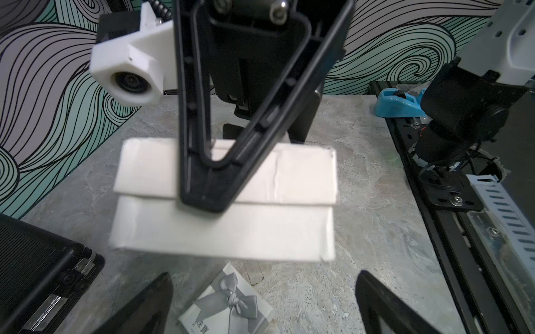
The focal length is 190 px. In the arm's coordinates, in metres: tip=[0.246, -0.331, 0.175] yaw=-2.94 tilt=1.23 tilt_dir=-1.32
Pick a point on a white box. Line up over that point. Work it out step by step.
White box: at (223, 231)
Where the gripper would land: (264, 276)
Error right in the image ≈ -0.005 m
Error up in the image ≈ -0.002 m
Image right, in the arm's axes = (cos(yaw), sin(yaw)) = (cos(-2.94), sin(-2.94)) = (-0.980, -0.200)
Image up, in the arm's axes = (-sin(yaw), cos(yaw)) = (0.200, -0.980)
Move = error right × image right + error up × image up = -0.005 × (-0.980, -0.200) + (-0.002) × (0.200, -0.980) = (0.004, 0.003) m
Goal = tip + move = (0.246, -0.331) + (0.004, 0.003) = (0.250, -0.328) m
Distance to move = √(0.004² + 0.003²) = 0.005 m
Lined up before the move (within 0.02 m)? 0.005 < 0.02, so yes
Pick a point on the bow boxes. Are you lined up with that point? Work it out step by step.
Bow boxes: at (229, 304)
Where the gripper would land: (264, 276)
Error right in the image ≈ -0.056 m
Error up in the image ≈ 0.011 m (as if seen from straight overhead; perspective puts the point's pixel below the landing spot)
Image right, in the arm's axes = (cos(yaw), sin(yaw)) = (cos(-2.94), sin(-2.94)) = (-0.980, -0.200)
Image up, in the arm's axes = (-sin(yaw), cos(yaw)) = (0.200, -0.980)
Move = error right × image right + error up × image up = -0.056 × (-0.980, -0.200) + 0.011 × (0.200, -0.980) = (0.057, 0.000) m
Goal = tip + move = (0.246, -0.331) + (0.057, 0.000) = (0.303, -0.331) m
Distance to move = √(0.057² + 0.000²) = 0.057 m
Lined up (within 0.02 m)? 0.057 ≥ 0.02, so no
